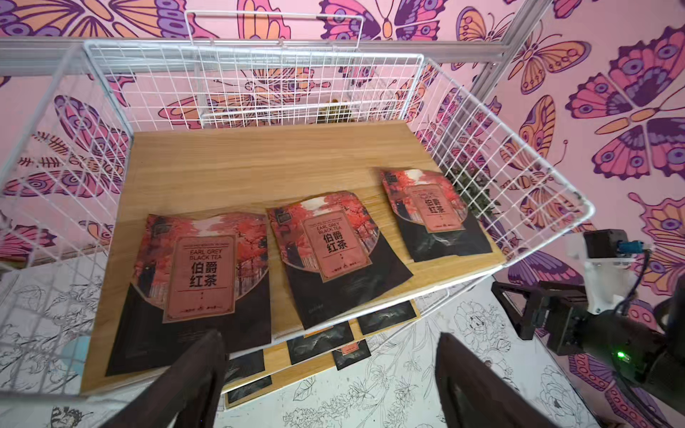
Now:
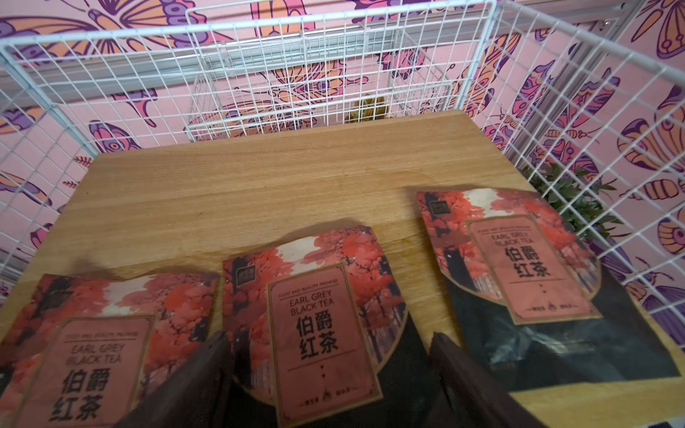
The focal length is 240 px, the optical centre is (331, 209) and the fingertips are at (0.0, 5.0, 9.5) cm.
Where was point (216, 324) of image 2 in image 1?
[271, 241]
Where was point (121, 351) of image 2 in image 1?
[220, 253]
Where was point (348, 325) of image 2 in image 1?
[351, 237]
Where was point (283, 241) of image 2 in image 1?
[302, 198]
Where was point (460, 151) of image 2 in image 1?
[402, 147]
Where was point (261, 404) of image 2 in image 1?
[311, 273]
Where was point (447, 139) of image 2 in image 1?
[394, 139]
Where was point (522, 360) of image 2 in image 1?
[430, 248]
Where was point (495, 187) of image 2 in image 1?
[421, 169]
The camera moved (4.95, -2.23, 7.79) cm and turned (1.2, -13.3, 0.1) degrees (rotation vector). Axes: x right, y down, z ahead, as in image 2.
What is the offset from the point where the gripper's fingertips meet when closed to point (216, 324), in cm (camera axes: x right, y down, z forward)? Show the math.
Match in image 1: (271, 241)
Lens distortion: small
With the camera's turn undone = (271, 241) rotated by (-1.2, 13.3, -0.1) degrees = (328, 245)
Shift in x = 328 - 216 = 112 px
Pixels from centre = 328 - 331 = -3 px
Depth = (focal length * move right - pixels from centre * move ahead) / shift = (240 * 4.95 - (-3) * 7.79) / 112 = (1188 - (-23.37)) / 112 = 1211.37 / 112 = 10.8 cm
Right of the camera: about -5.2 cm
Down from the camera: about 4.9 cm
Offset = (right, down, depth) - fingertips = (-5.2, 4.9, 10.8) - (0.0, 5.0, 9.5) = (-5.2, -0.1, 1.3) cm
Between the fingers? no
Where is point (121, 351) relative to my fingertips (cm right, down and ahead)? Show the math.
Match in image 1: (220, 253)
Lens distortion: small
With the camera's turn undone = (220, 253) rotated by (-1.2, 13.3, -0.1) degrees = (282, 255)
Shift in x = 282 - 121 = 161 px
Pixels from centre = 282 - 331 = -49 px
Depth = (focal length * move right - pixels from centre * move ahead) / shift = (240 * 4.95 - (-49) * 7.79) / 161 = (1188 - (-381.71)) / 161 = 1569.71 / 161 = 9.7 cm
Right of the camera: about -8.6 cm
Down from the camera: about 5.4 cm
Offset = (right, down, depth) - fingertips = (-8.6, 5.4, 9.7) - (0.0, 5.0, 9.5) = (-8.6, 0.4, 0.2) cm
Between the fingers? no
